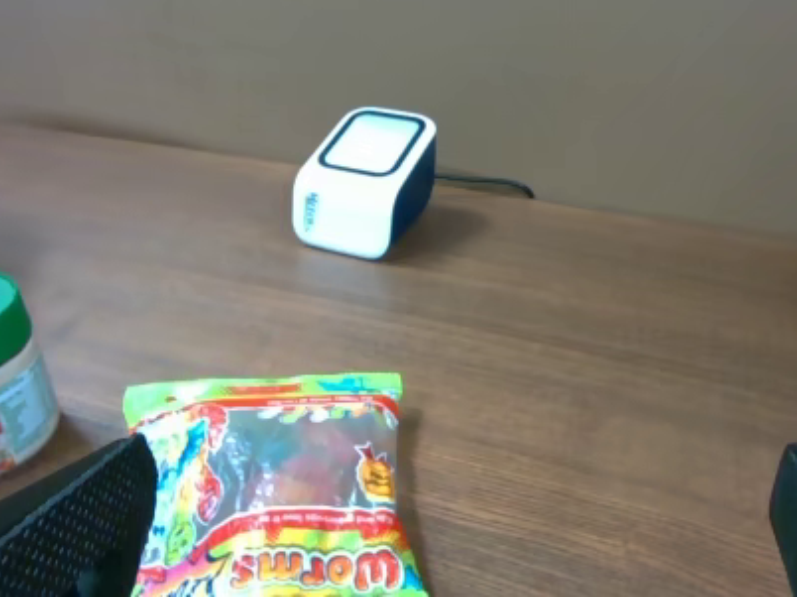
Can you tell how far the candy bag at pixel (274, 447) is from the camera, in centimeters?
Somewhere near 28.7 cm.
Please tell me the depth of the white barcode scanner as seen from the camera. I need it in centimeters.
About 50.3 cm from the camera.
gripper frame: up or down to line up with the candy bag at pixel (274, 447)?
Go down.
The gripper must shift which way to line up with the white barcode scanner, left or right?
The white barcode scanner? left.
